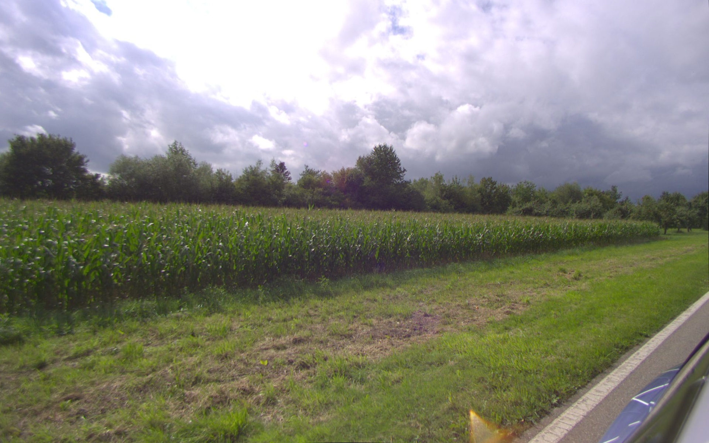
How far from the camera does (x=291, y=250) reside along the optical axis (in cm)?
1018

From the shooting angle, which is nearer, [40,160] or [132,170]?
[40,160]

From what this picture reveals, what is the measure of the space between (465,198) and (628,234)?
4636 cm

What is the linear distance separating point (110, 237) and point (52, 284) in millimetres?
1984

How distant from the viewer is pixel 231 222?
9126 mm

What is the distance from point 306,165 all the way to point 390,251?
66.3 m

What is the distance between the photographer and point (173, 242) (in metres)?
8.71

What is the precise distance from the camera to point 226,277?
8.70 m

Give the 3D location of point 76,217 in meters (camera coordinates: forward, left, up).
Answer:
(7.62, 5.69, -0.01)

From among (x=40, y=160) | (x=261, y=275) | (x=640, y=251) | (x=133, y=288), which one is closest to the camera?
(x=133, y=288)

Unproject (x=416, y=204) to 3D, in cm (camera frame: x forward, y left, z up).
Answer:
(6554, -1192, 216)

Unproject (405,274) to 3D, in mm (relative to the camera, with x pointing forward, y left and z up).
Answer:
(10373, -1581, -1552)

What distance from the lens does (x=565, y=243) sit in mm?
20650

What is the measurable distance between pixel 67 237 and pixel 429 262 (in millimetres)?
10456

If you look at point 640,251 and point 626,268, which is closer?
point 626,268

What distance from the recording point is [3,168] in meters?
45.1

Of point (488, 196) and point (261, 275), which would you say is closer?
point (261, 275)

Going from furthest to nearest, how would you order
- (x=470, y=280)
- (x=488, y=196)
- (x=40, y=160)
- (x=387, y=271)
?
1. (x=488, y=196)
2. (x=40, y=160)
3. (x=387, y=271)
4. (x=470, y=280)

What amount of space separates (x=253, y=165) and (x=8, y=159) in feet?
104

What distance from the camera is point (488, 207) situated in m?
79.1

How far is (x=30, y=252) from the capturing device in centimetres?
655

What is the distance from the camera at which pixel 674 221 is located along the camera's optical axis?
54132 millimetres

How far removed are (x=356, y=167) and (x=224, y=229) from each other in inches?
2336
